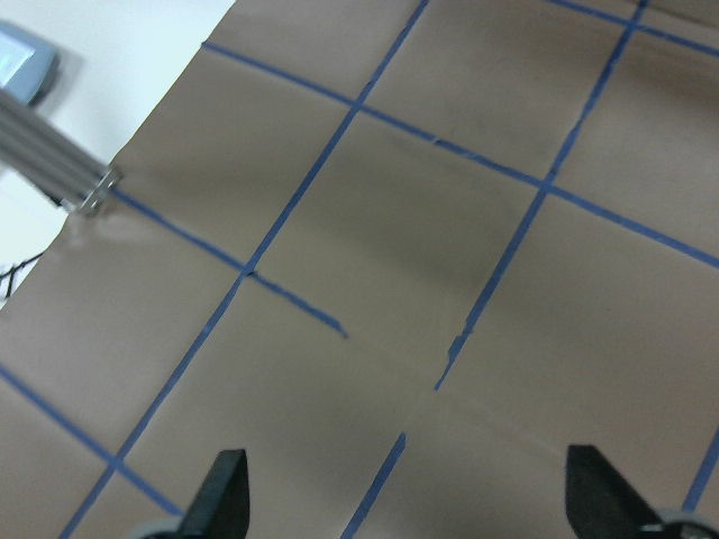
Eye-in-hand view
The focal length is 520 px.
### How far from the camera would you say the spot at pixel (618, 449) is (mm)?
473 millimeters.

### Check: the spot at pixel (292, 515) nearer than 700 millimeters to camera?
Yes.

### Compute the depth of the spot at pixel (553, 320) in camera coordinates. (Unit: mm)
517 millimeters.

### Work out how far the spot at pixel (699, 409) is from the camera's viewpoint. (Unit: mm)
473 millimeters.

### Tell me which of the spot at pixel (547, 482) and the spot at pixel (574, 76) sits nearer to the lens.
The spot at pixel (547, 482).

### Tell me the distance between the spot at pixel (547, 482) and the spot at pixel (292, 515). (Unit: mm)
240 millimeters.

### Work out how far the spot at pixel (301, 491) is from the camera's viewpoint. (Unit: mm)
502 millimeters.

